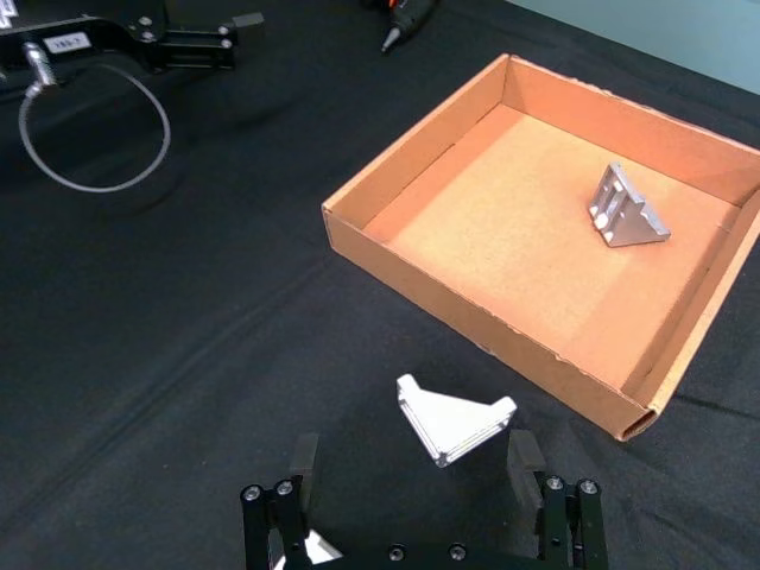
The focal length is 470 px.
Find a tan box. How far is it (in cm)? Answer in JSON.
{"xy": [468, 219], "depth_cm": 31.3}
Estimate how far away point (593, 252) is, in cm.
29.5
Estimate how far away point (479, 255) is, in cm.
29.6
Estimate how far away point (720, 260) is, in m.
0.27
